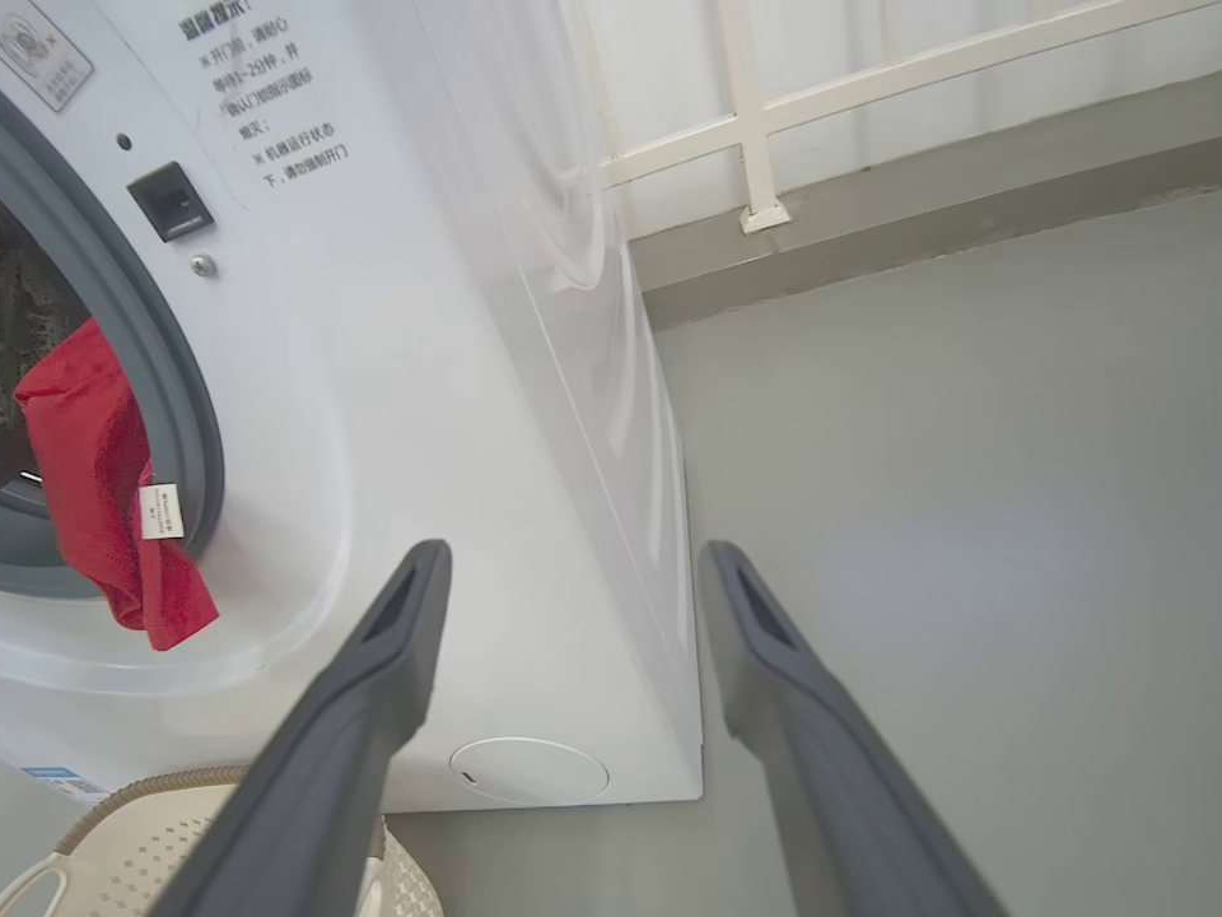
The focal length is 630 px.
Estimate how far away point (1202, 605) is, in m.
0.379
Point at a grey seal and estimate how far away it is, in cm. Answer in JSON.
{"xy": [186, 422], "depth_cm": 24.6}
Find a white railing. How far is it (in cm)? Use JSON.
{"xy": [758, 116], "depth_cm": 75.0}
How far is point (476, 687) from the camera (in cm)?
32.0
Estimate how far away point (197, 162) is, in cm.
18.2
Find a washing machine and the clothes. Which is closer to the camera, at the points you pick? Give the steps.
Washing machine: pixel (404, 382), depth ≈ 20.5 cm
Clothes: pixel (102, 496), depth ≈ 27.7 cm
Compare the depths: 20.5 < 27.7
Answer: washing machine
